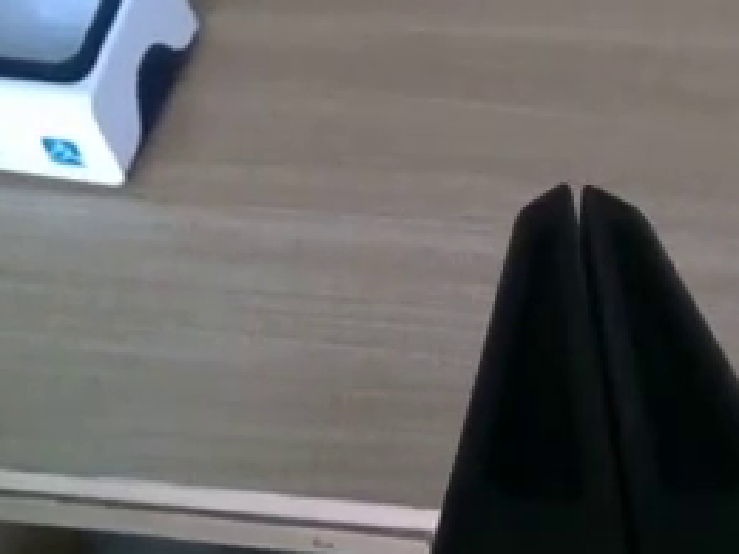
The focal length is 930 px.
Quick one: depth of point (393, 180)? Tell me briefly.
The distance between the lens and point (393, 180) is 45.8 cm.
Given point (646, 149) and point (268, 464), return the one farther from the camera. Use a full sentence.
Of the two, point (646, 149) and point (268, 464), the farther is point (646, 149).
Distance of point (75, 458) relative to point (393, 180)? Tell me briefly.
Point (393, 180) and point (75, 458) sit about 18.8 cm from each other.
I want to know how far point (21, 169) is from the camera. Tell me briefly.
The z-distance from the camera to point (21, 169) is 47.7 cm.
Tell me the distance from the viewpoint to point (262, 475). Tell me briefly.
The photo places point (262, 475) at a depth of 38.8 cm.
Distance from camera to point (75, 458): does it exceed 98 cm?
no
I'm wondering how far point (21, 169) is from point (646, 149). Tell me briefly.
As the crow flies, point (646, 149) to point (21, 169) is 30.6 cm.
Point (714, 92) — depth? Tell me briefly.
The depth at point (714, 92) is 46.3 cm.
